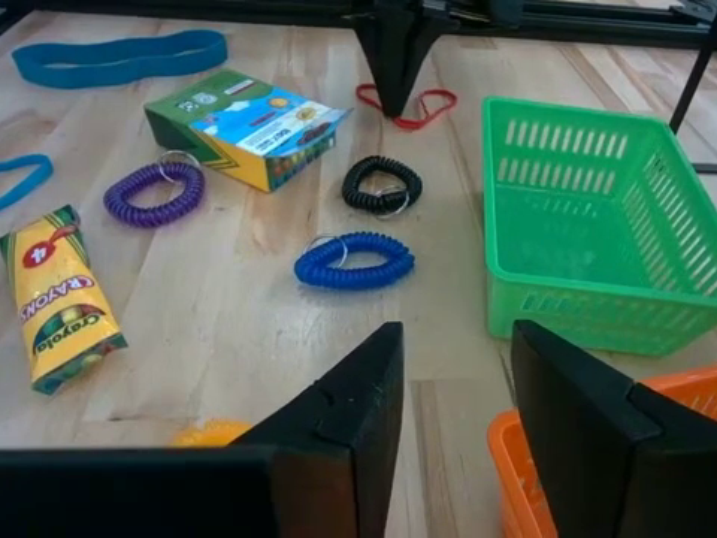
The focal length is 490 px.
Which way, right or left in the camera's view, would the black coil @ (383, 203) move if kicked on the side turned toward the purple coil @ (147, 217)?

right

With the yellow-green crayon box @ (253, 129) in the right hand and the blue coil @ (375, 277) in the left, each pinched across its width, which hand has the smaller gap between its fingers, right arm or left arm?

left arm

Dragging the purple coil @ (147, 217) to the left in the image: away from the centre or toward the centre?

away from the centre

